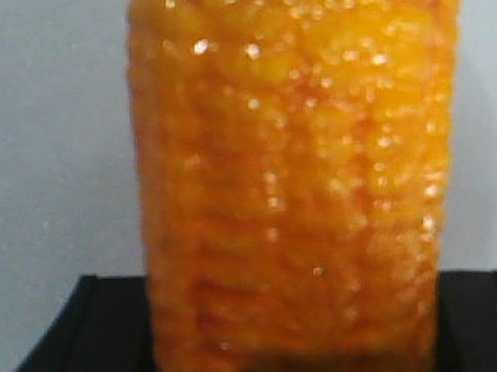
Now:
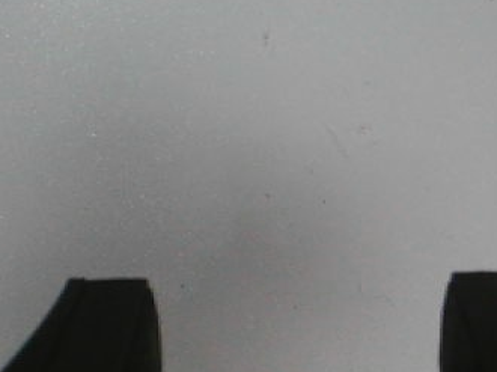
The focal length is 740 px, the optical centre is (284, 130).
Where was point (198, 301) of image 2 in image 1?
out of view
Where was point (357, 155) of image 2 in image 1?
out of view
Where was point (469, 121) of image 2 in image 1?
out of view
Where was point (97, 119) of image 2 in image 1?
out of view
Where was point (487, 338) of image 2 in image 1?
on the gripper
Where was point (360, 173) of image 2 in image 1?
out of view
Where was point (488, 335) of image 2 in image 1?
on the gripper
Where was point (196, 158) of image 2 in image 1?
out of view
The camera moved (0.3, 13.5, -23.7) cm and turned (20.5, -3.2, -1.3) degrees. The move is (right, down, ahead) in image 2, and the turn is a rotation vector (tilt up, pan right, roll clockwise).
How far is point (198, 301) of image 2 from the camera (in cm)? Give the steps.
Same point in image 1: out of view, so can't triangulate
Estimated depth ≈ 31.6 cm
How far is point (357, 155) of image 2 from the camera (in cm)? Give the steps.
Same point in image 1: out of view, so can't triangulate
Estimated depth ≈ 33.3 cm
